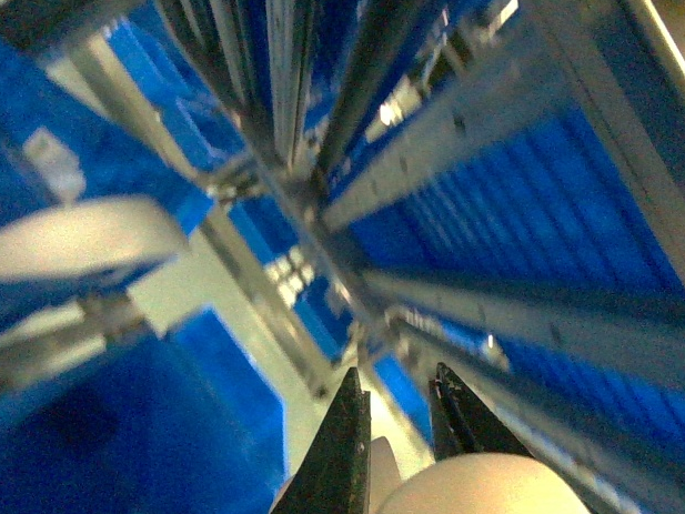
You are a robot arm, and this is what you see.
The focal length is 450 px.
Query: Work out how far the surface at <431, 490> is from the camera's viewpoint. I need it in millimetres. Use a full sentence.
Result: Seen from the camera, the surface at <431, 490> lies at a depth of 73 mm.
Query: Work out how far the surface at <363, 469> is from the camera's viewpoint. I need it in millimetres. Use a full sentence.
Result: Seen from the camera, the surface at <363, 469> lies at a depth of 70 mm.
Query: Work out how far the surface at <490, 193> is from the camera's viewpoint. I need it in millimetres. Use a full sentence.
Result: Seen from the camera, the surface at <490, 193> lies at a depth of 349 mm.
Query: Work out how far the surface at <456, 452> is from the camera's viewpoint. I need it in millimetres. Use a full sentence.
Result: Seen from the camera, the surface at <456, 452> lies at a depth of 76 mm.
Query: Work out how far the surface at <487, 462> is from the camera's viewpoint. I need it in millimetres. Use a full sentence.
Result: Seen from the camera, the surface at <487, 462> lies at a depth of 66 mm.
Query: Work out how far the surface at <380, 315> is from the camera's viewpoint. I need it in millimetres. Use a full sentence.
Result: Seen from the camera, the surface at <380, 315> lies at a depth of 769 mm.
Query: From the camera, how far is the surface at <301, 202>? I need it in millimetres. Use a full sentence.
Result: The distance between the lens and the surface at <301, 202> is 781 mm.
